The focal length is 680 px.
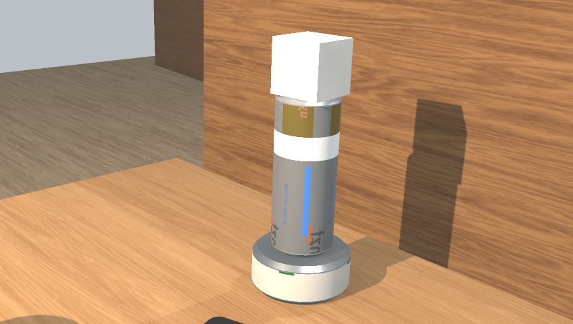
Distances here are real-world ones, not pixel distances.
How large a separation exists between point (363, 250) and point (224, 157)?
32.2 centimetres

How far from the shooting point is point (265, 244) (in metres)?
0.587

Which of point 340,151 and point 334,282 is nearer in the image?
point 334,282

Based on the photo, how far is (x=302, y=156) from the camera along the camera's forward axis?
0.535 metres

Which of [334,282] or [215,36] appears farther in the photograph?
[215,36]

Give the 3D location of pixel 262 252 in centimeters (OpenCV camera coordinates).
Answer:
(-2.0, 7.6, 57.2)

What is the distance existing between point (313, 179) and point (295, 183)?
0.014 meters

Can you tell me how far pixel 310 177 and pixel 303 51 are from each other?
9.9cm

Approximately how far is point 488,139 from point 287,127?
0.707 ft

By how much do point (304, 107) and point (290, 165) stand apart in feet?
0.160

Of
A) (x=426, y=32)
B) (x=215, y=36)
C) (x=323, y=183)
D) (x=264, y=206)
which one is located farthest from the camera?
(x=215, y=36)

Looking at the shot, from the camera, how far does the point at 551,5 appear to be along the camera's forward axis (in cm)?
57.2

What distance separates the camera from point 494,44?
2.018 feet

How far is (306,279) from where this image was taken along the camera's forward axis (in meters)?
0.551

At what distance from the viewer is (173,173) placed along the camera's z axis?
853mm

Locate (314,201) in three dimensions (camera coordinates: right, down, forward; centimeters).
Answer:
(2.2, 3.2, 54.7)

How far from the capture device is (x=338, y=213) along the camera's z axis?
796 mm

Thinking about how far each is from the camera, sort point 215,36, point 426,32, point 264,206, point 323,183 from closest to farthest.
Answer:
point 323,183 → point 426,32 → point 264,206 → point 215,36

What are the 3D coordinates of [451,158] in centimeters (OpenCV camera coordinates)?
(16.1, -0.4, 67.2)

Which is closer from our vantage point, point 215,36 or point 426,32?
point 426,32

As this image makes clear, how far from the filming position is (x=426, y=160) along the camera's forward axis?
2.276 feet

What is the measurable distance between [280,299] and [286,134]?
0.136m

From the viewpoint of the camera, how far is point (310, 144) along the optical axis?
1.743ft
